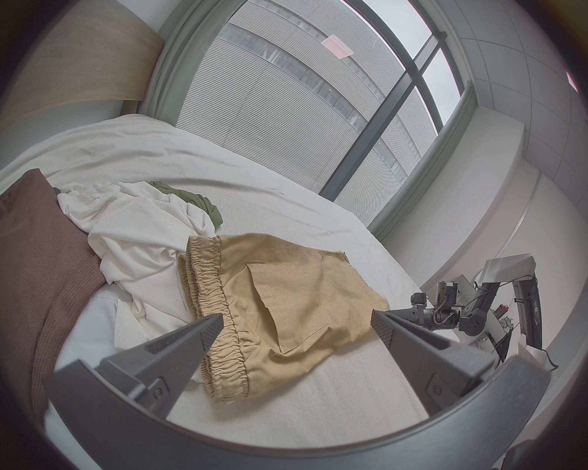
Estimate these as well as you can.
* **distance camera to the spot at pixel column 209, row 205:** 28.4 cm
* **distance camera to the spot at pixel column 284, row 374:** 13.1 cm
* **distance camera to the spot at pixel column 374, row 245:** 100.3 cm
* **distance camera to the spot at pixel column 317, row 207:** 85.4 cm
